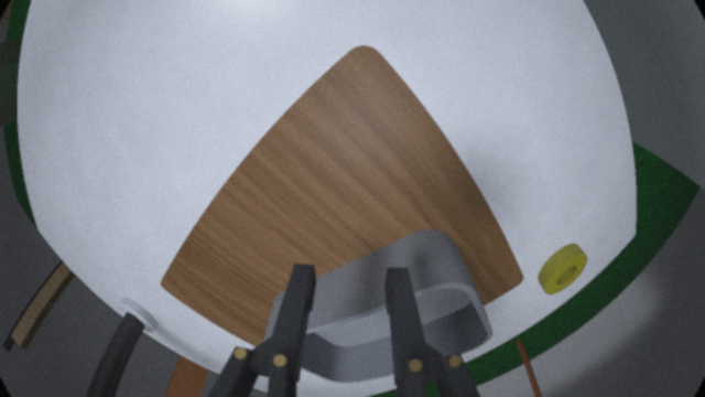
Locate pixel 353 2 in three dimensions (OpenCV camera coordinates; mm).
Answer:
(0, -112, 109)

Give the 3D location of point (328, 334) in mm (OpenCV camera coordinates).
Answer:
(-30, 170, 273)

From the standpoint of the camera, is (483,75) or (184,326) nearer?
(483,75)

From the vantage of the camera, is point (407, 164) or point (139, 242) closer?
point (407, 164)

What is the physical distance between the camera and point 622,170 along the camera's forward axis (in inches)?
5.93

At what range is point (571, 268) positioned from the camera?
0.209 m

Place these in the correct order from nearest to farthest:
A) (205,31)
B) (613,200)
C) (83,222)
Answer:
(205,31) < (613,200) < (83,222)

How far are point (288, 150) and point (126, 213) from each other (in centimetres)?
21.8

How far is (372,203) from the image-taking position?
17.7 centimetres

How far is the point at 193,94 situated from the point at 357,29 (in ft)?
0.385

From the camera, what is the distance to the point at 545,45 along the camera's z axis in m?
0.110

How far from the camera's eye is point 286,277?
22.1 cm

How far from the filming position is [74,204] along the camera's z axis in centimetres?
19.0

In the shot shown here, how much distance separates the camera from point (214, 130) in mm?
150

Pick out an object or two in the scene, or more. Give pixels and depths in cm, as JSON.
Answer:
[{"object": "bin", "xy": [366, 296], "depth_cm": 16.7}]

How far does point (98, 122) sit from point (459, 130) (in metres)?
0.319

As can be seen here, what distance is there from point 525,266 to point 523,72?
199 mm

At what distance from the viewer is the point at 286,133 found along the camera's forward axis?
0.497 ft
